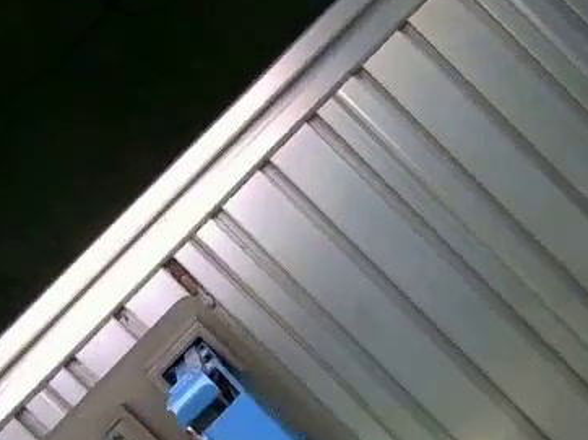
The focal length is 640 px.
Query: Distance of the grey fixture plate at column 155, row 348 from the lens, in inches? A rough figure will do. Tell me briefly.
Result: It's 14 inches away.
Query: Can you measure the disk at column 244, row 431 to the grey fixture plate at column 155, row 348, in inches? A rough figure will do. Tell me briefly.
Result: Best guess: 6 inches.
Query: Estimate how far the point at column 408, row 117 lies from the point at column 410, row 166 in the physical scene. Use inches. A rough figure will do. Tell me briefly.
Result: Somewhere around 1 inch.
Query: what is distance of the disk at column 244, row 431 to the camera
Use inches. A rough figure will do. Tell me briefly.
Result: 8 inches, roughly.
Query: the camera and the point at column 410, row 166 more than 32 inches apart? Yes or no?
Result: No.
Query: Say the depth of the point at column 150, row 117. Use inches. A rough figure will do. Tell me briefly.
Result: Close to 47 inches.
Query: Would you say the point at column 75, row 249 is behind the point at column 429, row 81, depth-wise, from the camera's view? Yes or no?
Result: Yes.
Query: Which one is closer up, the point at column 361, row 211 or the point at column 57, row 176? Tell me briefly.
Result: The point at column 361, row 211 is nearer the lens.
